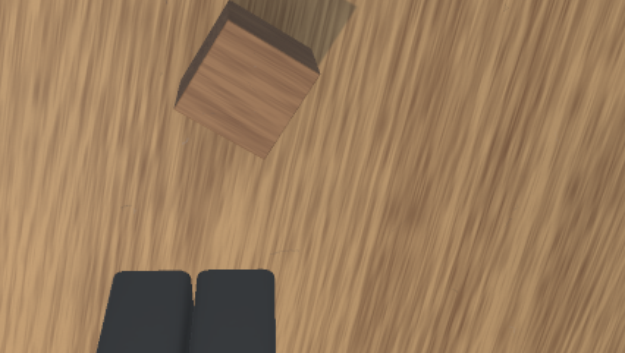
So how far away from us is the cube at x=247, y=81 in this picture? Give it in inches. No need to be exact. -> 9
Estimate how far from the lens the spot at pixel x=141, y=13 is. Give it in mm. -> 254
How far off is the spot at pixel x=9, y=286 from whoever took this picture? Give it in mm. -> 287
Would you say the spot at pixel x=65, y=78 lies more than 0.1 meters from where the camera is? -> yes
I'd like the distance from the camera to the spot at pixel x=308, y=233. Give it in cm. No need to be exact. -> 29
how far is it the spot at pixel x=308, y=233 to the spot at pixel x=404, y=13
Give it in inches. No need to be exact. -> 3
